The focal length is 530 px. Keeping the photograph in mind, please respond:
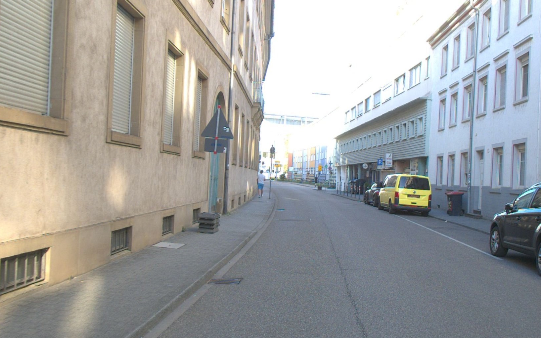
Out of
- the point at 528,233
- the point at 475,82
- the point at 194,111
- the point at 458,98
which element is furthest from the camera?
the point at 458,98

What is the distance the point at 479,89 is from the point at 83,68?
2090 centimetres

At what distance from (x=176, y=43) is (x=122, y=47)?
9.19 ft

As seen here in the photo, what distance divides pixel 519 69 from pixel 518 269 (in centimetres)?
1211

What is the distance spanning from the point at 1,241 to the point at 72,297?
1059 mm

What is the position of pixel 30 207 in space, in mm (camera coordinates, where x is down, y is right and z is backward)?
(403, -2640, -5998)

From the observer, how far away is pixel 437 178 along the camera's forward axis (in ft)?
101

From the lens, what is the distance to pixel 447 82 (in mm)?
29480

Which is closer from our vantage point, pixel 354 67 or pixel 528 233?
pixel 528 233

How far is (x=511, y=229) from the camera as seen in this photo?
37.6 ft

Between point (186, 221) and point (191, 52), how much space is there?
12.9 ft

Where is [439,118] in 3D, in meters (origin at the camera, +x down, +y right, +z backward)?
(-2.81, 9.83, -30.72)

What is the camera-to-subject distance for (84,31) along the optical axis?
23.6 feet

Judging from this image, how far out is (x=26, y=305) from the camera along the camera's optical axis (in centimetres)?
574

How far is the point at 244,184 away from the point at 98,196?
58.4 feet

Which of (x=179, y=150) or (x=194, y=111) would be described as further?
(x=194, y=111)

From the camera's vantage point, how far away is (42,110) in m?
6.57

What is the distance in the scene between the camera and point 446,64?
99.4 feet

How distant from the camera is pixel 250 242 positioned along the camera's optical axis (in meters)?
12.5

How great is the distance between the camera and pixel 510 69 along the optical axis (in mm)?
20448

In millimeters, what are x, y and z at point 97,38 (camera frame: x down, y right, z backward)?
(-1743, -2415, -7604)

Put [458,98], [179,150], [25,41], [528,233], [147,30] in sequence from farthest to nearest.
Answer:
[458,98] > [179,150] > [528,233] > [147,30] > [25,41]

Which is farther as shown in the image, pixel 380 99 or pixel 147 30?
pixel 380 99
